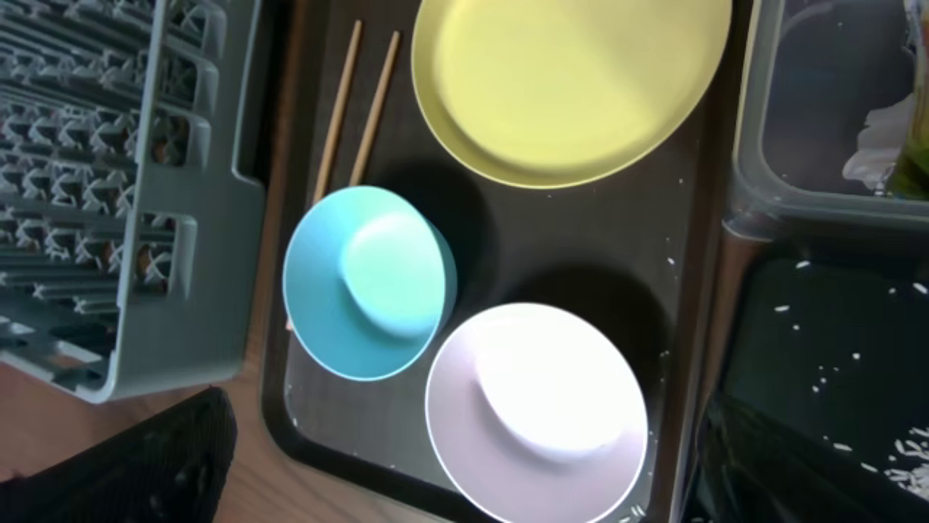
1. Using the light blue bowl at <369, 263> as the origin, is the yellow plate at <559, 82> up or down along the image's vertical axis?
up
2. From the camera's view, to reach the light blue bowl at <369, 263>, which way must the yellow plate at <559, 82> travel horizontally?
left
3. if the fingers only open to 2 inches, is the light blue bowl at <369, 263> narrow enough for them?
no
